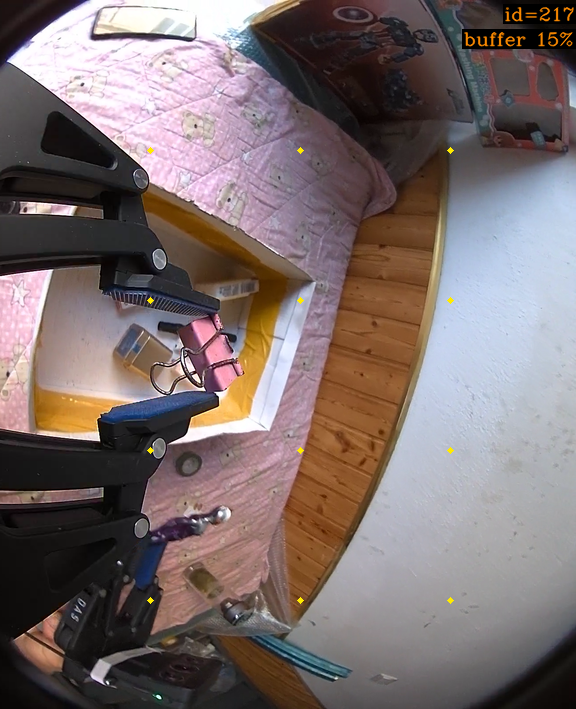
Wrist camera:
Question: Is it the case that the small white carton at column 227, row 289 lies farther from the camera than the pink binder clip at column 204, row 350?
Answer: Yep.

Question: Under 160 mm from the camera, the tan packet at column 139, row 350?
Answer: Nope.

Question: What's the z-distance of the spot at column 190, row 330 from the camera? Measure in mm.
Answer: Close to 116 mm.

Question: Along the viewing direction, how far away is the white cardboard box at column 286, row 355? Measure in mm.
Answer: About 373 mm.

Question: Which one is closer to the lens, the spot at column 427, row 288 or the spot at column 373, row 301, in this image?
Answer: It looks like the spot at column 427, row 288 is nearer.

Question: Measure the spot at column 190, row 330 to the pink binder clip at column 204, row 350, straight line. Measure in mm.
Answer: Estimated: 11 mm.

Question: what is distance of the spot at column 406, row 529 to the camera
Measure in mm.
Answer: I'd estimate 516 mm.

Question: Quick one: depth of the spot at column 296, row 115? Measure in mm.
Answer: I'd estimate 388 mm.

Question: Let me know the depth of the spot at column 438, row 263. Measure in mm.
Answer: Roughly 522 mm.

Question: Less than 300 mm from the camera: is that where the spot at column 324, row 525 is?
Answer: Nope.

